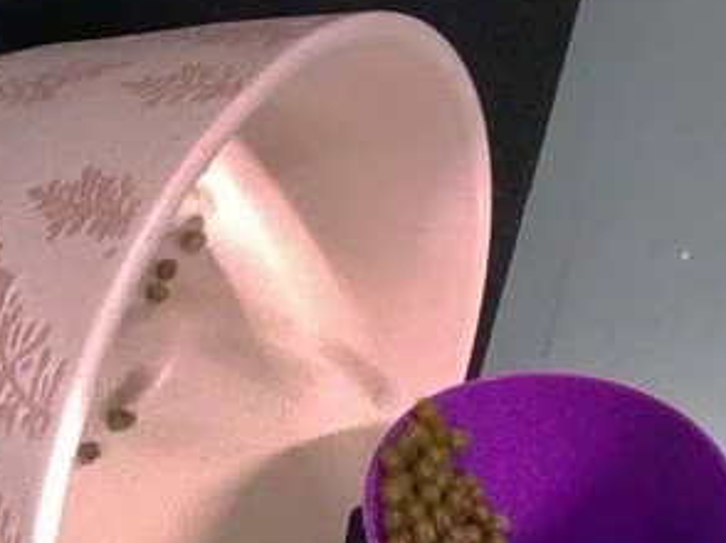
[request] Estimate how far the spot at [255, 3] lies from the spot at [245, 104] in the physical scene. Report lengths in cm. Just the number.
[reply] 13
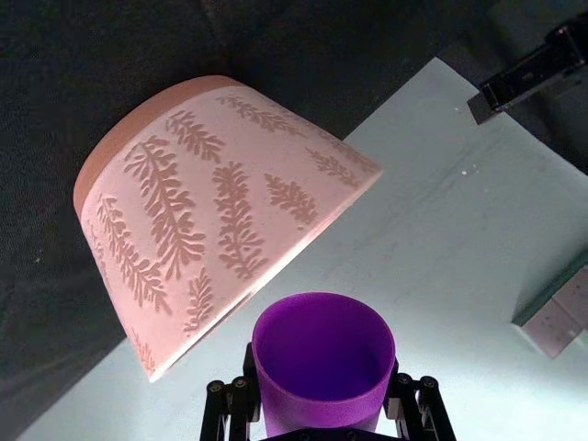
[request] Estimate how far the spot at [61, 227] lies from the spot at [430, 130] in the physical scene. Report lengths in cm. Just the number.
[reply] 76
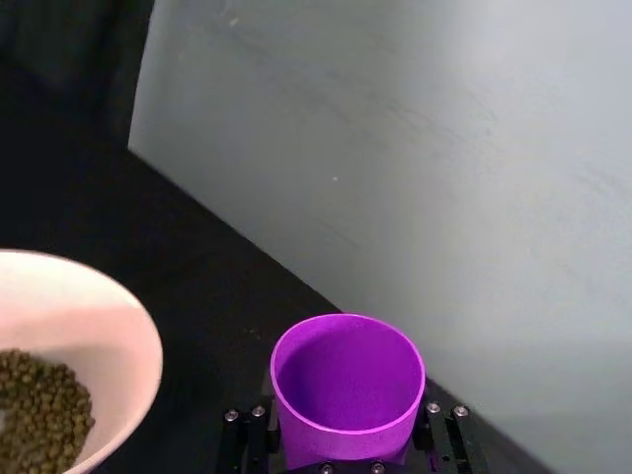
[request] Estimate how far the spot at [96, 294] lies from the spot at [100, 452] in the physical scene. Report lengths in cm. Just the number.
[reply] 10
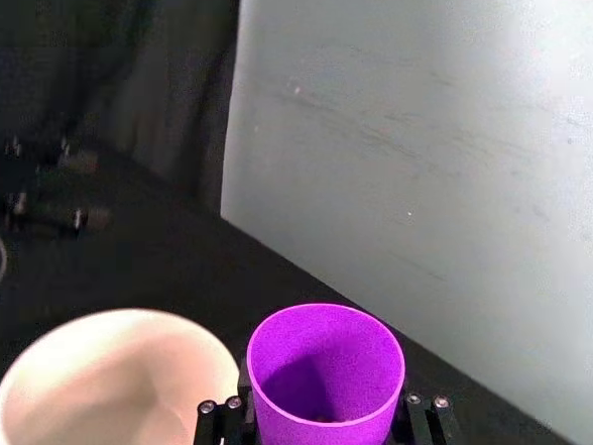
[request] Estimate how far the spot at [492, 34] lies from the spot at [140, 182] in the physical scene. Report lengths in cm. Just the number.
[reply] 61
